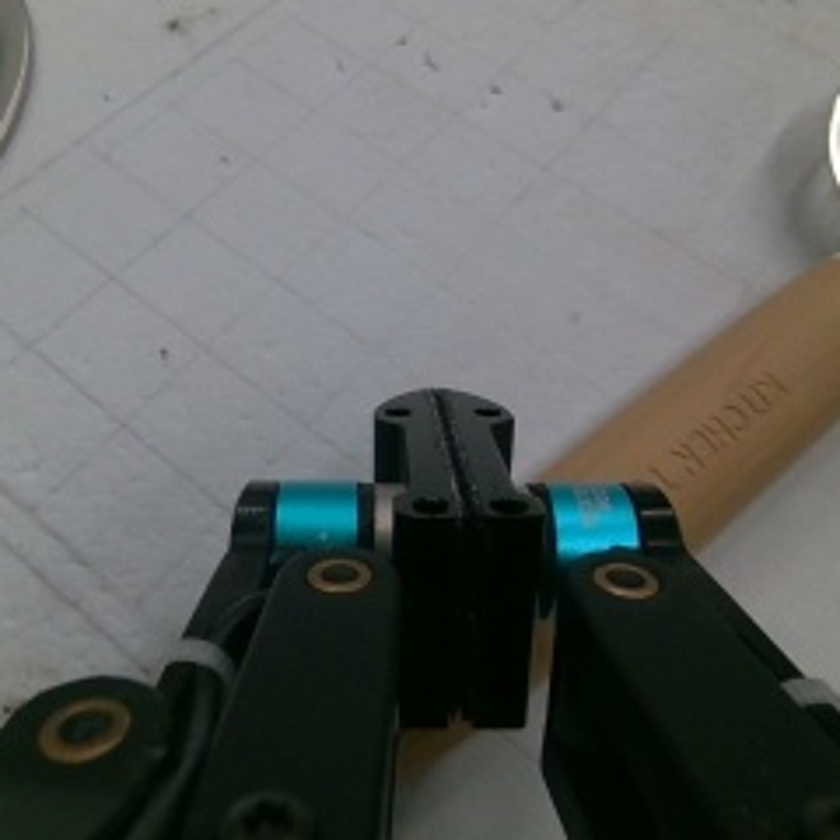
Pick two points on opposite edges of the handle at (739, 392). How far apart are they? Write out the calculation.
True size ≈ 2.3 cm
Edge pixels: (700, 350), (798, 454)
Size in the image = √((798 − 700)² + (454 − 350)²) = 143 px
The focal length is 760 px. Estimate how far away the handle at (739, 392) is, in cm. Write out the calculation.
Depth = focal length × true size ÷ size in the image = 760 × 2.3 ÷ 143 = 12.2 cm
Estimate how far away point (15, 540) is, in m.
0.118
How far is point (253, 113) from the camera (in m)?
0.165
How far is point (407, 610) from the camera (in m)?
0.078
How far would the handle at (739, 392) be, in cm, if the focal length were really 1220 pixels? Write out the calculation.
Depth = focal length × true size ÷ size in the image = 1220 × 2.3 ÷ 143 = 19.6 cm
